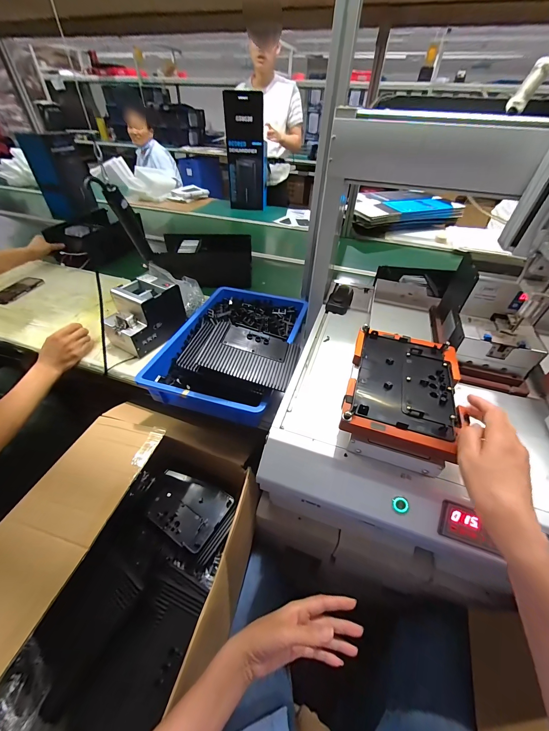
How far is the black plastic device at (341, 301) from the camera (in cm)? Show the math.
Opposite edges: (344, 284), (335, 314)
Physical size ≈ 7.7 cm
Size in pixels = sqrt((344 - 335)^2 + (314 - 284)^2) = 31 px
Focal length ≈ 280 px
Distance = focal length * physical size / size in pixels = 280 * 7.7 / 31 = 69.5 cm
